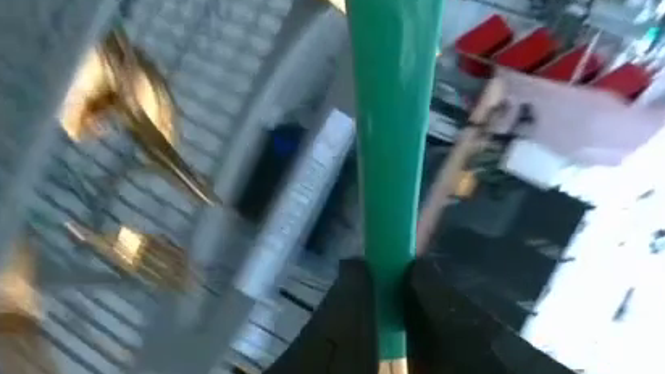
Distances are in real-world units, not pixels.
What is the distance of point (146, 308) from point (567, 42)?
3.919 metres

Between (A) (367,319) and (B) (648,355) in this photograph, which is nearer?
(A) (367,319)

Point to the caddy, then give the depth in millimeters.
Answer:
(133, 102), 241 millimeters

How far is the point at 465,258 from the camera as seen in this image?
11.501 ft

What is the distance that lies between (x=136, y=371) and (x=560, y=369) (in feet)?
0.839

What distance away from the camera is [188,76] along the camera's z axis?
10.76 inches

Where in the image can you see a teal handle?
(393,76)

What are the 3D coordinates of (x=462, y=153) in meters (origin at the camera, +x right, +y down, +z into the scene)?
(0.599, -0.152, 2.414)

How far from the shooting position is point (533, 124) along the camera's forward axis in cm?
305.0

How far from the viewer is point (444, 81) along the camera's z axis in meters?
2.604

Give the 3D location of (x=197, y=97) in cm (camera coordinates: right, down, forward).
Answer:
(-7.0, -4.6, 27.0)

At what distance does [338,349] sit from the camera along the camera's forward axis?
0.067 metres

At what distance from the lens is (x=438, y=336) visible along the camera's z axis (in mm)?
72

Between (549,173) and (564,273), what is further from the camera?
(564,273)

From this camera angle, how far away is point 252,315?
0.254 meters

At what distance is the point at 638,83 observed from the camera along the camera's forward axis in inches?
138.12

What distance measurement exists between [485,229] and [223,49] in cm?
341.2

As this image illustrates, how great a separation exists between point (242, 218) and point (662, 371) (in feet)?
12.177

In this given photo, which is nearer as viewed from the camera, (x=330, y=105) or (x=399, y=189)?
(x=399, y=189)
